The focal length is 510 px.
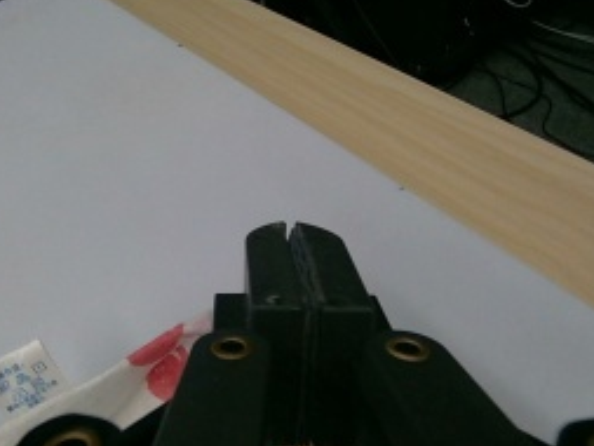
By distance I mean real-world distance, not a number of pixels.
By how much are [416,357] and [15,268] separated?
0.728 feet

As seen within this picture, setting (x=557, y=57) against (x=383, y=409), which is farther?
(x=557, y=57)

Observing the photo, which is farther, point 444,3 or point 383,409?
point 444,3

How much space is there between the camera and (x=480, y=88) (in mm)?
1411

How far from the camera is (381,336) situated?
7.6 centimetres

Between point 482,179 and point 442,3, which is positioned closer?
point 482,179

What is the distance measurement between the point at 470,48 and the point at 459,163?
4.087ft

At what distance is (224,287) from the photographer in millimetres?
222

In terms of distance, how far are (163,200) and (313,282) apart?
18.9 cm

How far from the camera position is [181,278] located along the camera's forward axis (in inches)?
8.92

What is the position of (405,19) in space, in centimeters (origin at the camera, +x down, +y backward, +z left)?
(-51.1, -132.5, -26.7)

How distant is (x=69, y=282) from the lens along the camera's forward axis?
0.744 feet

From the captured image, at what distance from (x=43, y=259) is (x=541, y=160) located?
0.27 metres

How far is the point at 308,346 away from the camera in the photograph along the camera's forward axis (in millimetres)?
80

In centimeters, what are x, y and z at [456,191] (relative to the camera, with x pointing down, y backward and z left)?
(-1.7, -28.3, -8.4)

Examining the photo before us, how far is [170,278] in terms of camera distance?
22.7cm

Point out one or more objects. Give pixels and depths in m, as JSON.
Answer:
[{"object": "care label", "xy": [17, 381], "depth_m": 0.177}]

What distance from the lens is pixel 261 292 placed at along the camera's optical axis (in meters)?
0.08
